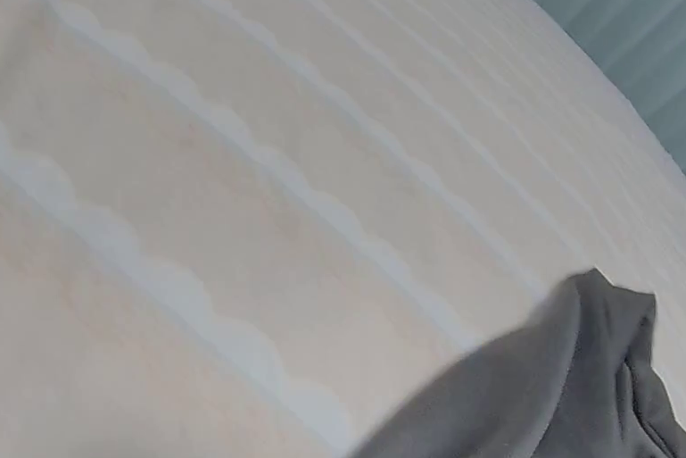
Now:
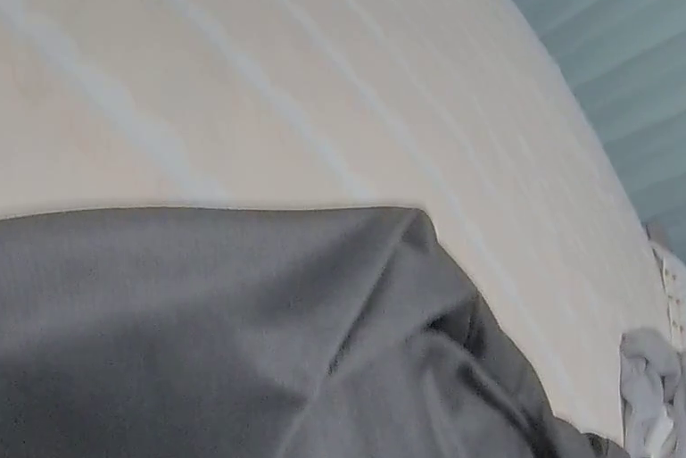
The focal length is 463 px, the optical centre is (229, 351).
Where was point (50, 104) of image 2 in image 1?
[303, 235]
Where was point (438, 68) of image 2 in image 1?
[551, 141]
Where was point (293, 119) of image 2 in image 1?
[471, 222]
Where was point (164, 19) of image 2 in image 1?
[358, 140]
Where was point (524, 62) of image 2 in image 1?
[606, 110]
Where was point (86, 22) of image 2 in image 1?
[304, 151]
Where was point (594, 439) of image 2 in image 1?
out of view
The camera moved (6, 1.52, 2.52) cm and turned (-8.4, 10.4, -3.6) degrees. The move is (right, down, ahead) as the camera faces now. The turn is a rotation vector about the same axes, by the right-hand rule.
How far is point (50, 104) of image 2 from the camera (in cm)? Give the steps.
Match in image 1: (303, 235)
Lens distortion: too large to triangulate
Depth ≈ 13.6 cm
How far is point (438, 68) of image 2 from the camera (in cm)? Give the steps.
Match in image 1: (551, 141)
Lens distortion: too large to triangulate
Depth ≈ 32.1 cm
